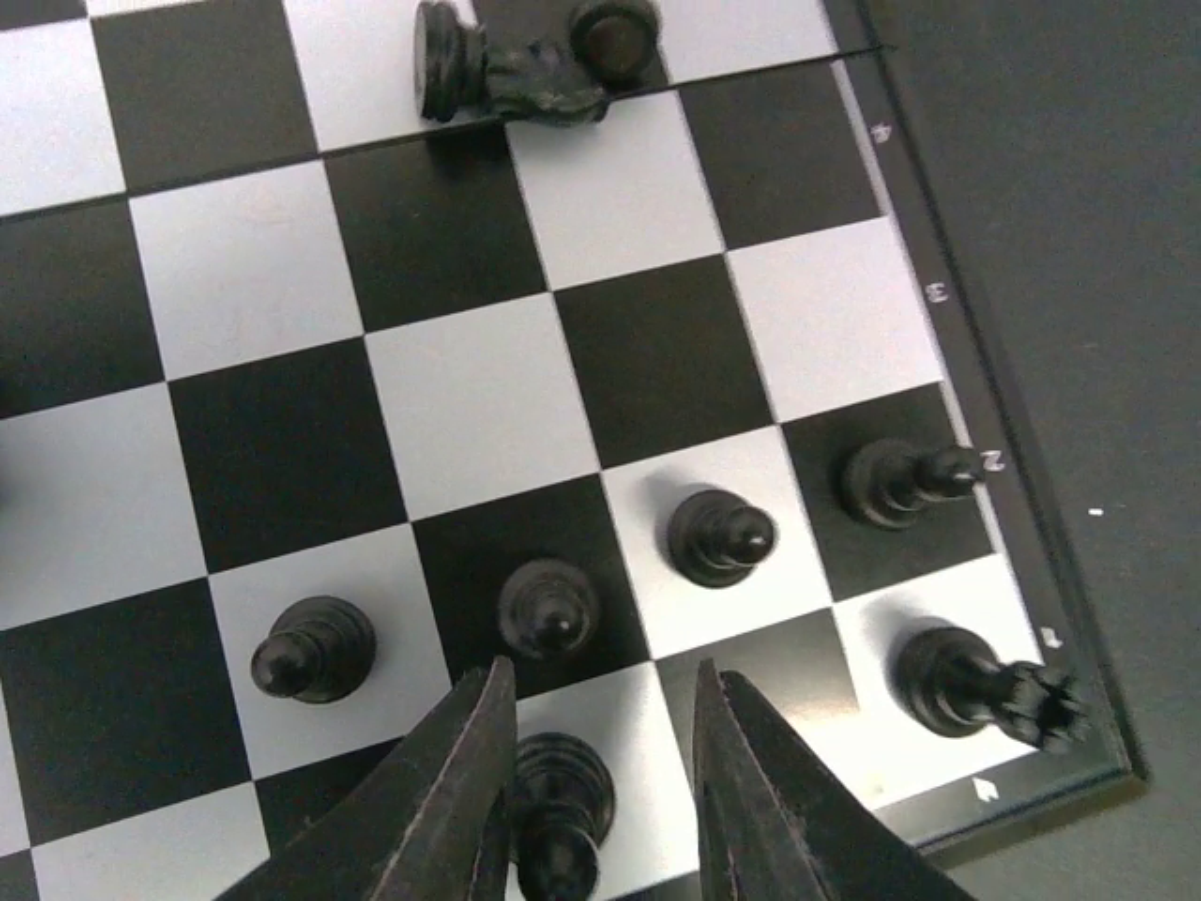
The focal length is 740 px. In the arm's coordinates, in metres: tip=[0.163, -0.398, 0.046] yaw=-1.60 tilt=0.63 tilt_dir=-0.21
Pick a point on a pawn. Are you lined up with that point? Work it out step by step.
Pawn: pixel (314, 657)
Where the gripper would land, going straight down: (591, 687)
Gap right in the image ≈ -0.038 m
Gap up in the image ≈ 0.006 m
Image right, in the arm's axes = (cos(yaw), sin(yaw)) = (cos(-1.60), sin(-1.60)) = (-0.029, -1.000)
Image up, in the arm's axes = (-sin(yaw), cos(yaw)) = (1.000, -0.029)
Move = gap right × image right + gap up × image up = -0.038 × (-0.029, -1.000) + 0.006 × (1.000, -0.029) = (0.007, 0.038) m
Target = tip + move = (0.163, -0.398) + (0.007, 0.038) = (0.170, -0.360) m
Length of the move = √(0.007² + 0.038²) = 0.039 m
Lined up (within 0.02 m)? 0.039 ≥ 0.02, so no
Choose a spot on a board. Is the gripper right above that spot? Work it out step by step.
Board: pixel (372, 357)
Where the gripper would land, going straight down: (591, 687)
Gap right in the image ≈ -0.037 m
Gap up in the image ≈ 0.052 m
Image right, in the arm's axes = (cos(yaw), sin(yaw)) = (cos(-1.60), sin(-1.60)) = (-0.029, -1.000)
Image up, in the arm's axes = (-sin(yaw), cos(yaw)) = (1.000, -0.029)
Move = gap right × image right + gap up × image up = -0.037 × (-0.029, -1.000) + 0.052 × (1.000, -0.029) = (0.053, 0.035) m
Target = tip + move = (0.163, -0.398) + (0.053, 0.035) = (0.216, -0.363) m
Length of the move = √(0.053² + 0.035²) = 0.064 m
Lined up (within 0.02 m)? 0.064 ≥ 0.02, so no
